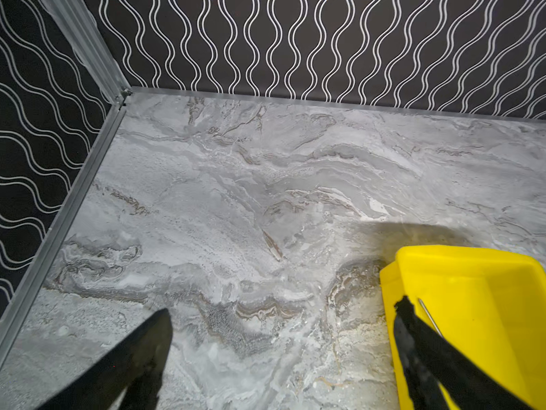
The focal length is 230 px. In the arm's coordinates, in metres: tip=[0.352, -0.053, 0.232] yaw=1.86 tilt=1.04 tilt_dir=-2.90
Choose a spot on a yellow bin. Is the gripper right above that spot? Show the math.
Yellow bin: at (486, 295)
Spot straight below the gripper: (271, 344)
Offset right in the image ≈ 0.306 m
Offset up in the image ≈ 0.057 m
Image right, in the arm's axes = (cos(yaw), sin(yaw)) = (cos(1.86), sin(1.86)) = (-0.285, 0.958)
Image up, in the arm's axes = (-sin(yaw), cos(yaw)) = (-0.958, -0.285)
Move = offset right · image right + offset up · image up = 0.306 · (-0.285, 0.958) + 0.057 · (-0.958, -0.285) = (-0.142, 0.277) m
Target = tip + move = (0.352, -0.053) + (-0.142, 0.277) = (0.210, 0.224) m
Length of the move = √((-0.142)² + 0.277²) = 0.311 m
Lined up (within 0.02 m)? 0.311 ≥ 0.02, so no
